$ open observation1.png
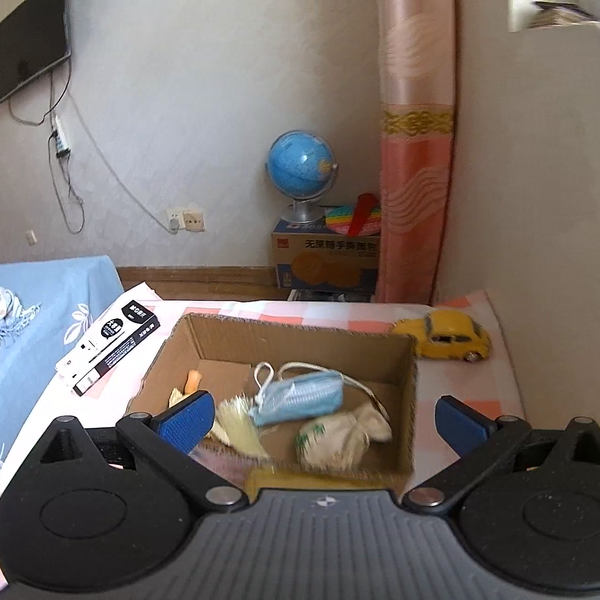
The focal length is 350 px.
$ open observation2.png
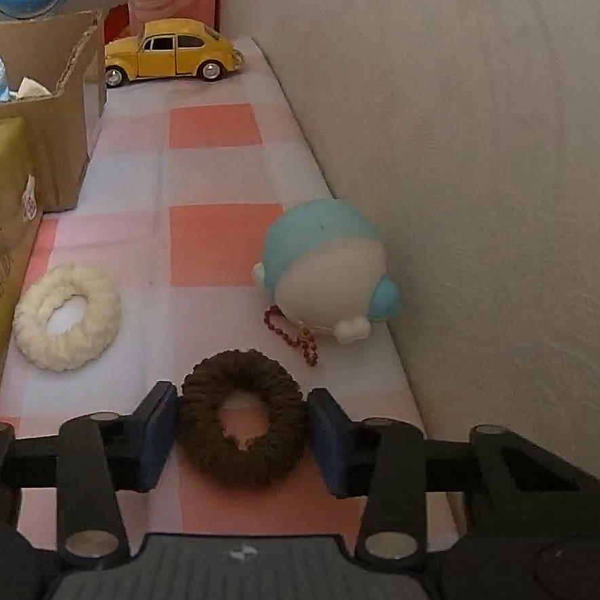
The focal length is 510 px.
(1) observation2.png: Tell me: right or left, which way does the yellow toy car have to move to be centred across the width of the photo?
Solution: Right.
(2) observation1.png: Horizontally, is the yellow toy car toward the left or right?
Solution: Right.
